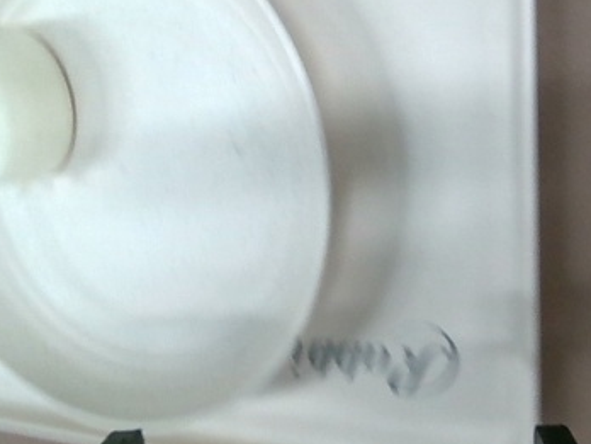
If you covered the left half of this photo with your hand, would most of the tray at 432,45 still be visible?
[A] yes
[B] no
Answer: [A] yes
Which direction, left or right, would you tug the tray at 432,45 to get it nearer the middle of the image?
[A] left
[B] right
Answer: [A] left
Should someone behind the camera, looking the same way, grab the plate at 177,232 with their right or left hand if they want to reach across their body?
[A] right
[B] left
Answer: [A] right
